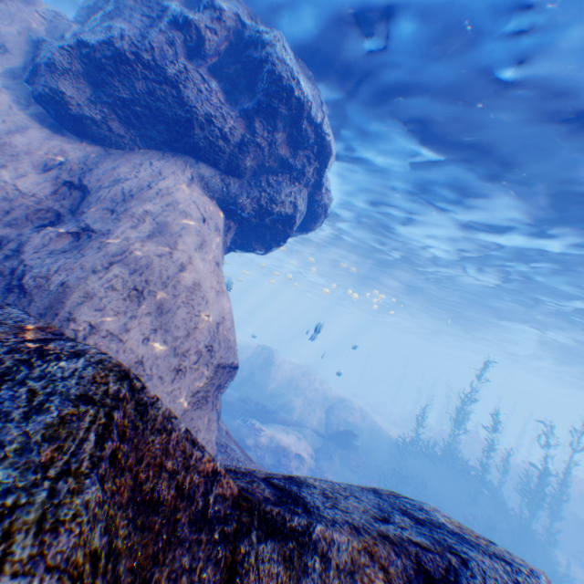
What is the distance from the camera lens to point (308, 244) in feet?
77.2

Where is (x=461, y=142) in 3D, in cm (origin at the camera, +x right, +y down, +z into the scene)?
(476, -420, 822)

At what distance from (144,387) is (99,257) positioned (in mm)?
3831

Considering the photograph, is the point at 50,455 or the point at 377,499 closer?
the point at 50,455

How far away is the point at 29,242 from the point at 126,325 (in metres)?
2.17

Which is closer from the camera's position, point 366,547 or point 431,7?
point 366,547

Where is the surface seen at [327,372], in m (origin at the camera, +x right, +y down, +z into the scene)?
(7.18, 16.50, 59.66)

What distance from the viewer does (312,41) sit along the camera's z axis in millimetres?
7102

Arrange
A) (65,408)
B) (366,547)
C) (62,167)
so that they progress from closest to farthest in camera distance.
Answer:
(65,408) → (366,547) → (62,167)

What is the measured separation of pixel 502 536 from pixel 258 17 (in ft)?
73.9

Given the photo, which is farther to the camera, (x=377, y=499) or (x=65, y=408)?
(x=377, y=499)

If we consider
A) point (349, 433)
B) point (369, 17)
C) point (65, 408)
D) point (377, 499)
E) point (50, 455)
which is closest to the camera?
point (50, 455)

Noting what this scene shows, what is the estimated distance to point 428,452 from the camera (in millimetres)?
16859

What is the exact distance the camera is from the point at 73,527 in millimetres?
845

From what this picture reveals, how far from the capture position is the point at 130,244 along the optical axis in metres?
4.86

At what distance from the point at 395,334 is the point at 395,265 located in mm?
45103

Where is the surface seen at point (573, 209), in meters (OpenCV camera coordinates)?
(8.62, -2.53, 8.94)

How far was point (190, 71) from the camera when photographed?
5.77 m

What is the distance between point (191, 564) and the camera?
122cm

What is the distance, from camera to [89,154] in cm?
585

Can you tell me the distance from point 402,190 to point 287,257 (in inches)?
812

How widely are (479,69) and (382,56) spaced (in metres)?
2.10

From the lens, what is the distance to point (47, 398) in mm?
1161
